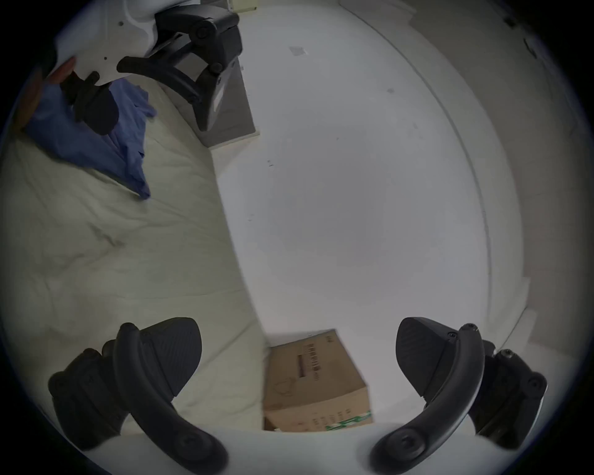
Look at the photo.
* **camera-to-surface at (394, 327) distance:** 110cm
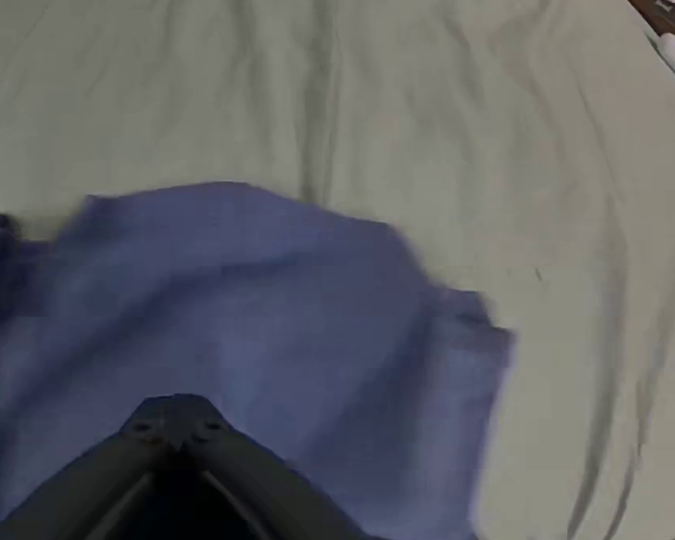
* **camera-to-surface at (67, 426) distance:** 15cm
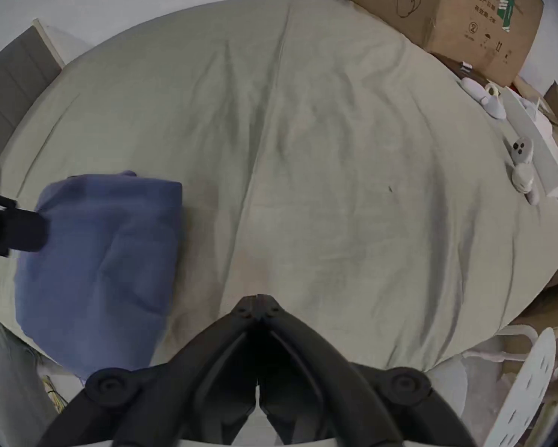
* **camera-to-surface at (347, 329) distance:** 15cm
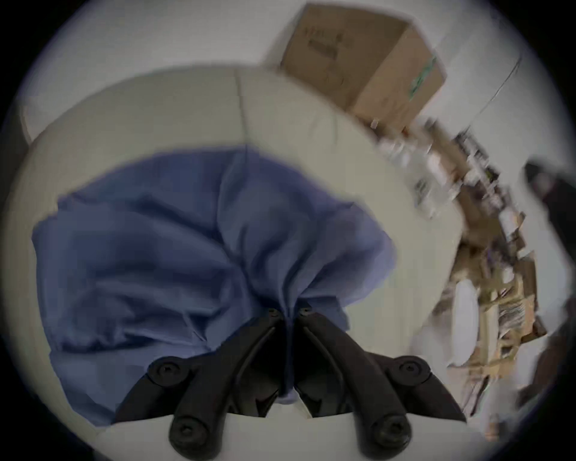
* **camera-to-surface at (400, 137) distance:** 41cm
